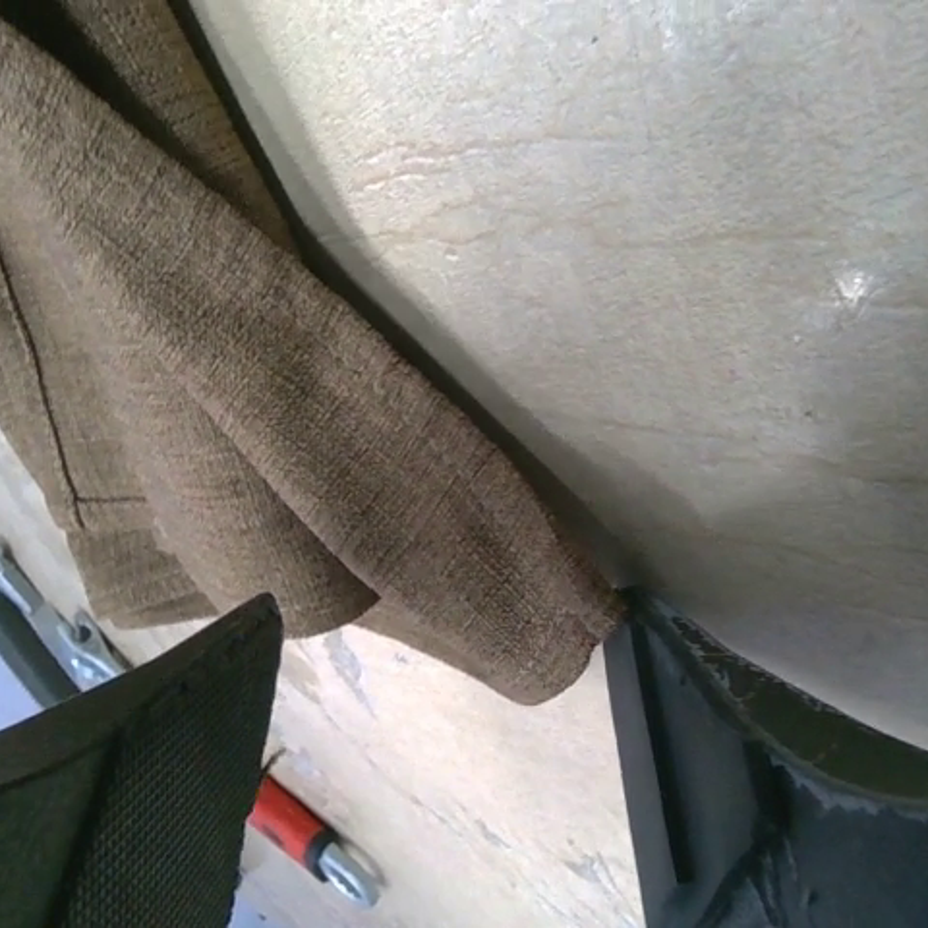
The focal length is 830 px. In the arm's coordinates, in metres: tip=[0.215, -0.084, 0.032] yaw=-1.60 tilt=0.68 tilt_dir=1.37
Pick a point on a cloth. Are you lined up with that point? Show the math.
Cloth: pixel (256, 463)
Spot straight below the gripper: (467, 601)
Error right in the picture ≈ -0.043 m
Error up in the picture ≈ 0.016 m
Picture right, in the arm's axes = (cos(yaw), sin(yaw)) = (cos(-1.60), sin(-1.60)) = (-0.029, -1.000)
Picture up, in the arm's axes = (-sin(yaw), cos(yaw)) = (1.000, -0.029)
Move = error right × picture right + error up × picture up = -0.043 × (-0.029, -1.000) + 0.016 × (1.000, -0.029) = (0.017, 0.043) m
New position = tip + move = (0.215, -0.084) + (0.017, 0.043) = (0.232, -0.041) m
Length of the move = √(0.017² + 0.043²) = 0.046 m
Lined up (within 0.02 m)? 0.046 ≥ 0.02, so no
